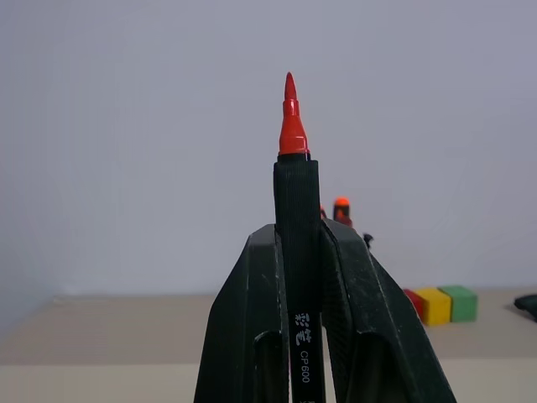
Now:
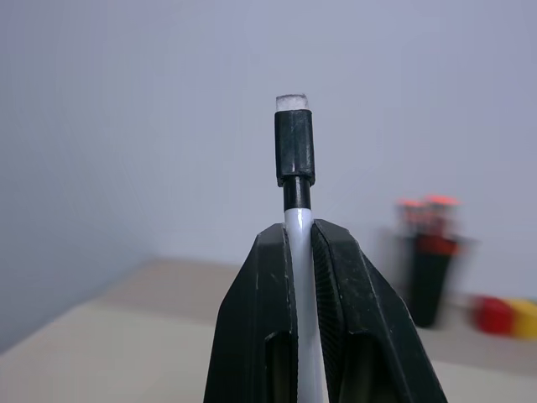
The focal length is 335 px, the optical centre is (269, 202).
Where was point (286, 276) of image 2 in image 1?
on the gripper
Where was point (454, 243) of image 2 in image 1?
hidden
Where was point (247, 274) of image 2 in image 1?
on the gripper
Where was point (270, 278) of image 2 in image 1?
on the gripper
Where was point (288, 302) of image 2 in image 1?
on the gripper
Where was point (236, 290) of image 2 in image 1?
on the gripper
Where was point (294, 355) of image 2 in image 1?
on the gripper
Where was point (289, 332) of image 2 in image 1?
on the gripper
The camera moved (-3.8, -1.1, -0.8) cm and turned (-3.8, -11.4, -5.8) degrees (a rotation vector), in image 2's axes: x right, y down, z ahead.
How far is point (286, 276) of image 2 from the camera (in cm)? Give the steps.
Match in image 1: it moves with the camera, so can't triangulate
Estimated depth ≈ 6.8 cm
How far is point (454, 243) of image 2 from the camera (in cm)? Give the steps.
Match in image 1: hidden, so can't triangulate
Estimated depth ≈ 43.6 cm
